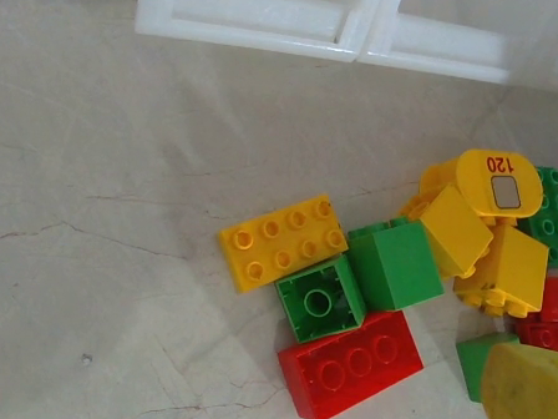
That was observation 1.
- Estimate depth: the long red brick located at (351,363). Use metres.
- Approx. 0.234m
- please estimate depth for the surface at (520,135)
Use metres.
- Approx. 0.351m
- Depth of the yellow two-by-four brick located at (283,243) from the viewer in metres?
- Approx. 0.245m
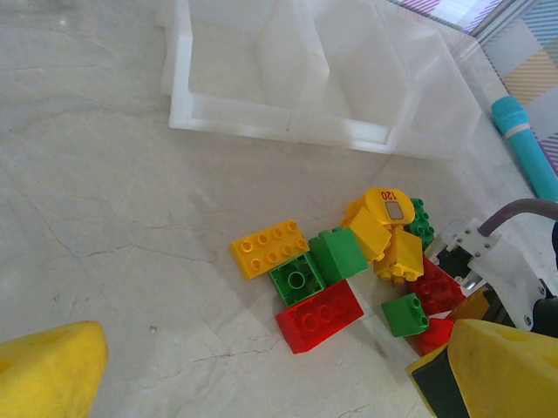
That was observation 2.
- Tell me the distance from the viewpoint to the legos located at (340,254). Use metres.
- Approx. 0.277m
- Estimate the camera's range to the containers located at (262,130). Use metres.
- Approx. 0.300m
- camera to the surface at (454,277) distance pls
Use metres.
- Approx. 0.244m
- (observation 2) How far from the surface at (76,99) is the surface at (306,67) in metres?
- Approx. 0.190m
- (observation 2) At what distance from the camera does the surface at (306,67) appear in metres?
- Approx. 0.296m
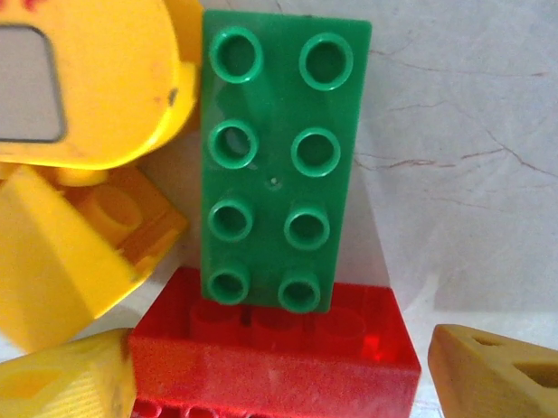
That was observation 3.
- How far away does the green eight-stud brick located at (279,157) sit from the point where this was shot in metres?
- Approx. 0.072m
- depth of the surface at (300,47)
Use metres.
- Approx. 0.065m
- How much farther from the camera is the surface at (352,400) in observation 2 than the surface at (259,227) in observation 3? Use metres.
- 0.184m
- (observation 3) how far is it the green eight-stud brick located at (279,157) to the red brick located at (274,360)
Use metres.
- Approx. 0.042m
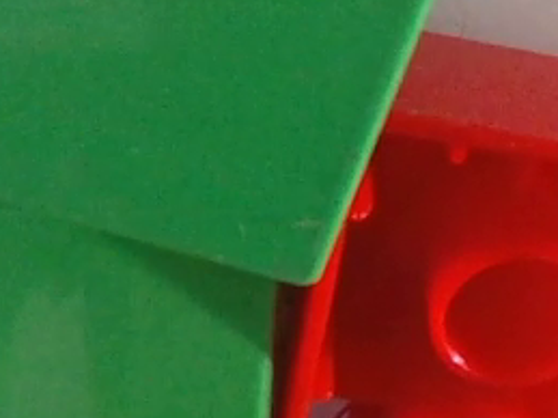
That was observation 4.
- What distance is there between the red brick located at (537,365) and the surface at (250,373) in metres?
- Approx. 0.022m
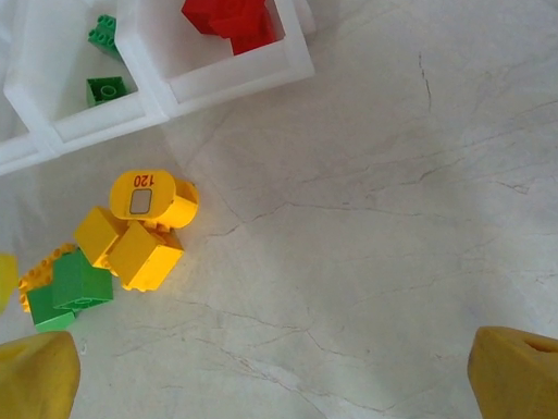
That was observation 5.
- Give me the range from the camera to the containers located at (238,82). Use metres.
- Approx. 0.299m
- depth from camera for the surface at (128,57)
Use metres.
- Approx. 0.301m
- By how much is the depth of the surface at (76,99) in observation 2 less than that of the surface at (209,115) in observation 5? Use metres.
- 0.080m
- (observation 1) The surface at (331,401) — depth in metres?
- Approx. 0.226m
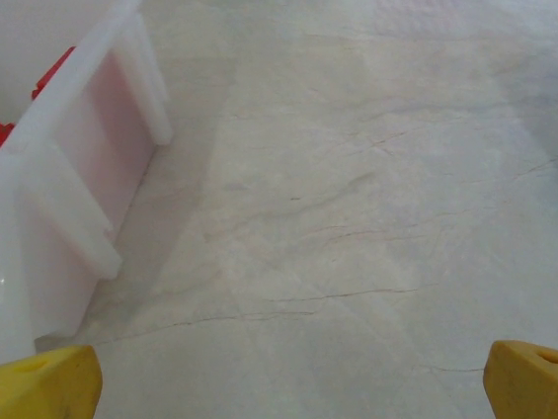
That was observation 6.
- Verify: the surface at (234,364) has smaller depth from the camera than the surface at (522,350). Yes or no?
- No
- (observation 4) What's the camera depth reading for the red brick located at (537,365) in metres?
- Approx. 0.064m
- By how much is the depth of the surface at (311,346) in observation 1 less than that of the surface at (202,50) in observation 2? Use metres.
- 0.129m
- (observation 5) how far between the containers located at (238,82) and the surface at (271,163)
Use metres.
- Approx. 0.063m
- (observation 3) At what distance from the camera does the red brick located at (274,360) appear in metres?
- Approx. 0.074m
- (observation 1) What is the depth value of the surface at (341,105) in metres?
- Approx. 0.293m
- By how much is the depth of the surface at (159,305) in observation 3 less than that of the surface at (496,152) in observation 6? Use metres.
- 0.125m
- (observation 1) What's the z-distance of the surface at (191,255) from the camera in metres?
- Approx. 0.235m
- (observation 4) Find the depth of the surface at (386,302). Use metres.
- Approx. 0.062m
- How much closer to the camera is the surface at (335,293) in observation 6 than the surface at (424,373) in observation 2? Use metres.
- 0.075m
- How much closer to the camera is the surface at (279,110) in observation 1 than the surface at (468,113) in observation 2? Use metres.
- 0.141m
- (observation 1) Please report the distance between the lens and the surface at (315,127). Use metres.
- Approx. 0.282m
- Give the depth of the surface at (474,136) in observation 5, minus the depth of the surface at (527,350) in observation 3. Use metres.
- 0.189m
